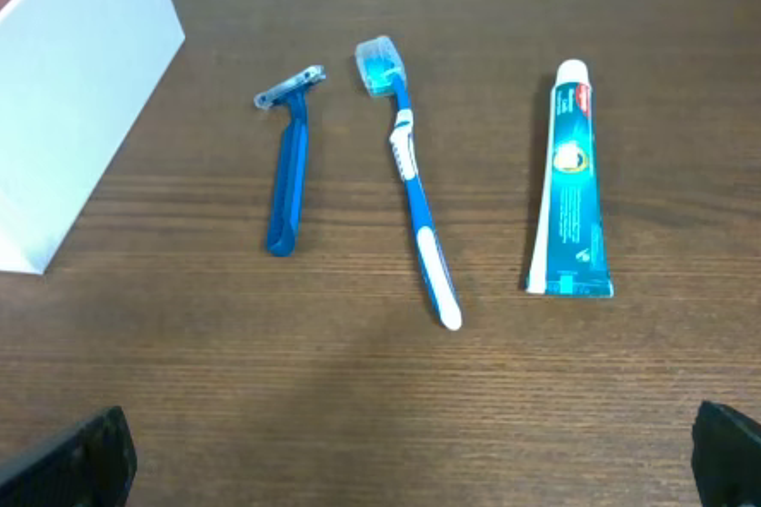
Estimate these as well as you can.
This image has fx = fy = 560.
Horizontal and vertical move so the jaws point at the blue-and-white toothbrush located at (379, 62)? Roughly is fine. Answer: Left by 1 cm, up by 3 cm.
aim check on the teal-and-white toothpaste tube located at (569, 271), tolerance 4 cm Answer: No.
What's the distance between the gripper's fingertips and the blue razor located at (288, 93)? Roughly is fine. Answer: 27 cm.
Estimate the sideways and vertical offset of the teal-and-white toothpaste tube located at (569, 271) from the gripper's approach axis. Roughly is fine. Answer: Right by 7 cm, down by 4 cm.
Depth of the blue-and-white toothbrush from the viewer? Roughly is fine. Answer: 33 cm.
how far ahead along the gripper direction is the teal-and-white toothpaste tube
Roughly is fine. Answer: 14 cm.
